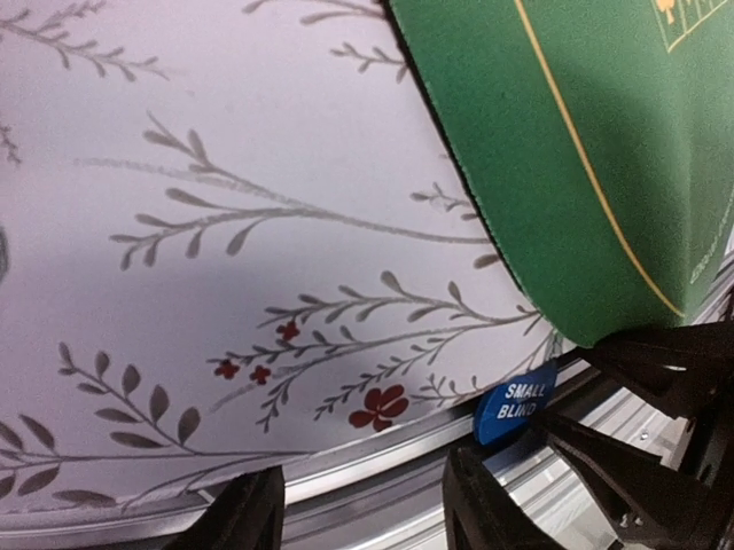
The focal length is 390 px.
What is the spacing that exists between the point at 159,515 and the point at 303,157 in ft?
0.35

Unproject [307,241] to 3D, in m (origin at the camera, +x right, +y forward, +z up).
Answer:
(-0.010, 0.069, 0.005)

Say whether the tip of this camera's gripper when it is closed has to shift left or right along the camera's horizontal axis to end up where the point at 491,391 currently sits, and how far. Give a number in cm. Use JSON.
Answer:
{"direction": "right", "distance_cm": 4.7}

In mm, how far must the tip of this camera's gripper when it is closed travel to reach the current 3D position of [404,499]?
45

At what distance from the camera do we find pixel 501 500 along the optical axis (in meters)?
0.07

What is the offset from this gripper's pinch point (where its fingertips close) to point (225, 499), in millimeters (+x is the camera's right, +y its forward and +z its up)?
(-28, -27, 5)

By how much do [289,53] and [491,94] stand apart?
44mm

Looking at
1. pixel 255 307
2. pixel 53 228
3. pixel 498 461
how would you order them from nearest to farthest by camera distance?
pixel 53 228 < pixel 255 307 < pixel 498 461

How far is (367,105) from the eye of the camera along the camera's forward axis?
6.7 cm

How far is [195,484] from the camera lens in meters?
0.07

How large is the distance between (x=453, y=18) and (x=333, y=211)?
4.7 centimetres

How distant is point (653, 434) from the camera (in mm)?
246

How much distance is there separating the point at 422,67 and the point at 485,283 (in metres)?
0.05

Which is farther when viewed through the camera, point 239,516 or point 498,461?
point 498,461

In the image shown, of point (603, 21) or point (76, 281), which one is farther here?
point (603, 21)

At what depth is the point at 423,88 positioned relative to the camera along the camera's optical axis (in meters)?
0.07

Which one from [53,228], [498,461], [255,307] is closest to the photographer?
[53,228]

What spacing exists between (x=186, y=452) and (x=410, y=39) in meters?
0.09

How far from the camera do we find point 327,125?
65mm

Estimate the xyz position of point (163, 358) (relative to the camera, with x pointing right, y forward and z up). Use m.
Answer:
(-0.035, 0.062, -0.016)

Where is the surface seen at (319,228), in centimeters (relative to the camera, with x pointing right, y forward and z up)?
(-0.8, 7.0, 0.7)

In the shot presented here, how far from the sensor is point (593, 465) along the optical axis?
0.11m

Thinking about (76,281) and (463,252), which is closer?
(76,281)

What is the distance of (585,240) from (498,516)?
8.3 cm

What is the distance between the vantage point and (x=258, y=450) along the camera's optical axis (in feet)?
0.25

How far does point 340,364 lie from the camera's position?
80mm

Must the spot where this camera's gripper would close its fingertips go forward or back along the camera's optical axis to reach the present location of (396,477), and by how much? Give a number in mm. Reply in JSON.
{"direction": "forward", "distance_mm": 37}
